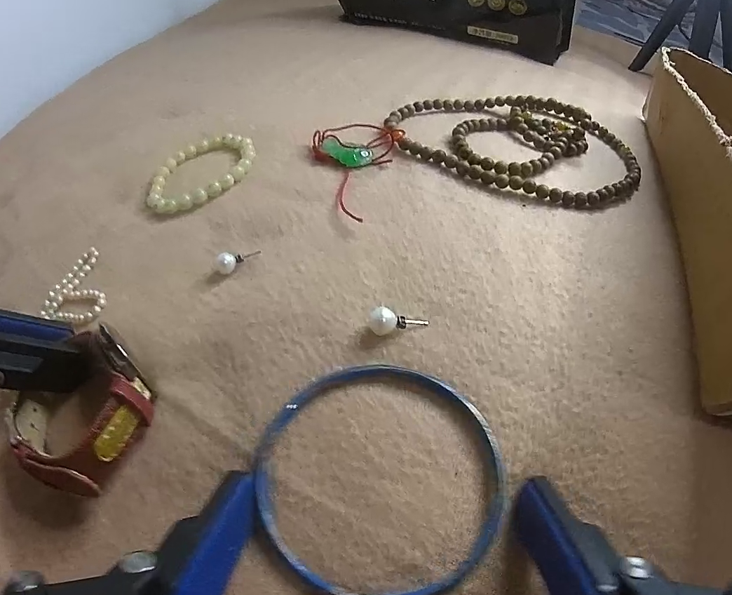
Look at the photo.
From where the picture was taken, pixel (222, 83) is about 28.9 centimeters away.
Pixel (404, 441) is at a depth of 11.7 centimeters.
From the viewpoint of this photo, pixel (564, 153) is 20.7 centimeters away.
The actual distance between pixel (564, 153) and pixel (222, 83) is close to 24.4 centimeters.
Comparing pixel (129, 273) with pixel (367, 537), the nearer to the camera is pixel (367, 537).
